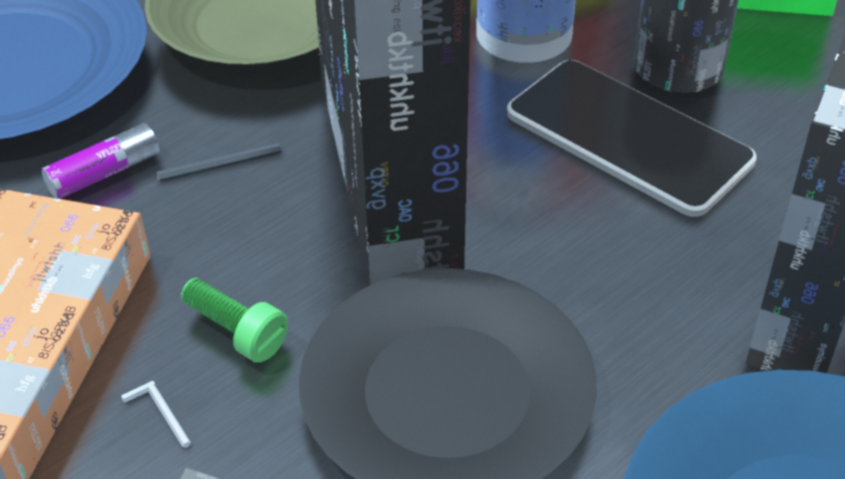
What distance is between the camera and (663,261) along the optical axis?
0.739 metres

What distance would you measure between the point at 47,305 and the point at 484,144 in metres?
0.294

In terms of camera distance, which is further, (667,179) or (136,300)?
(667,179)

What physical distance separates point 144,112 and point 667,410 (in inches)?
15.87

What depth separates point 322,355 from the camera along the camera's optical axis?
67.5 cm

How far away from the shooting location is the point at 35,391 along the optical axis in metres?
0.630

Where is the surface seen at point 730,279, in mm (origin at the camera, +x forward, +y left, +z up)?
(729, -177, -23)

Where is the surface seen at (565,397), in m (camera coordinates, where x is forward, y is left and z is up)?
(0.656, -0.074, -0.082)

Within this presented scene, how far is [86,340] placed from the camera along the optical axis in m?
0.676

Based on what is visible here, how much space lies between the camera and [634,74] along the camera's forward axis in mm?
862

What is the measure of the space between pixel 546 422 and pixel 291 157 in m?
0.260

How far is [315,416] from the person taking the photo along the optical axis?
646mm

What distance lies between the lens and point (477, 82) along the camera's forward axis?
0.857m

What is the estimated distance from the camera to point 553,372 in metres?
0.669

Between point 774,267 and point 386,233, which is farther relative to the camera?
point 386,233

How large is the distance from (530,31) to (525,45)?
12mm

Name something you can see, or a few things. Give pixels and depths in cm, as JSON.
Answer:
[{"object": "phone", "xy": [633, 137], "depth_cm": 80.4}]
